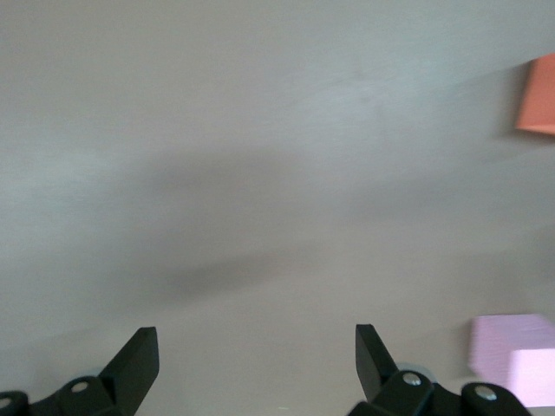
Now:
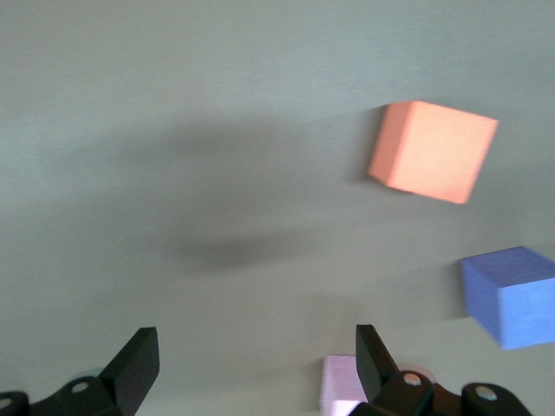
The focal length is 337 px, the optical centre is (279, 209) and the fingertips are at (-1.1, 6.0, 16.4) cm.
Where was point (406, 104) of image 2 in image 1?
out of view
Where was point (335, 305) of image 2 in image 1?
[487, 264]
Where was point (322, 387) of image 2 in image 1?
[472, 350]
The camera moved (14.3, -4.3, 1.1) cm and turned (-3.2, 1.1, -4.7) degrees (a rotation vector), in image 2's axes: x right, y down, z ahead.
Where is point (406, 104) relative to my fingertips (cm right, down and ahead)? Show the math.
Match in image 1: out of view, so can't triangulate
Depth ≈ 25.1 cm
Right of the camera = (x − centre x) × depth ÷ focal length = (406 − 279) × 25.1 ÷ 337 = 9.5 cm
Down from the camera = (y − centre y) × depth ÷ focal length = (104 − 209) × 25.1 ÷ 337 = -7.8 cm
From the fingertips = (right, down, depth) − fingertips = (9.5, -7.8, 25.1) − (-1.1, 6.0, 16.4) = (10.6, -13.8, 8.7) cm
If I closed now, would that point be between the fingertips? no
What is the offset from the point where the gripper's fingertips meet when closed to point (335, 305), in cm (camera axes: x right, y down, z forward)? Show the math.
Match in image 1: (487, 264)
Lens distortion: small
Without the rotation = (487, 264) rotated by (3.2, -1.1, 4.7) degrees = (472, 261)
Disparity in x = 472 − 335 = 137 px
Pixels from centre = 472 − 279 = 193 px
Depth = (focal length × move right − pixels from centre × move ahead) ÷ disparity = (337 × 14.3 − 193 × 1.1) ÷ 137 = (4819.1 − 212.3) ÷ 137 = 4606.8 ÷ 137 = 33.6 cm
Right of the camera = (x − centre x) × depth ÷ focal length = (335 − 279) × 33.6 ÷ 337 = 5.6 cm
Down from the camera = (y − centre y) × depth ÷ focal length = (305 − 209) × 33.6 ÷ 337 = 9.6 cm
From the fingertips = (right, down, depth) − fingertips = (5.6, 9.6, 33.6) − (-1.1, 6.0, 16.4) = (6.7, 3.6, 17.2) cm
If I closed now, would that point be between the fingertips? no
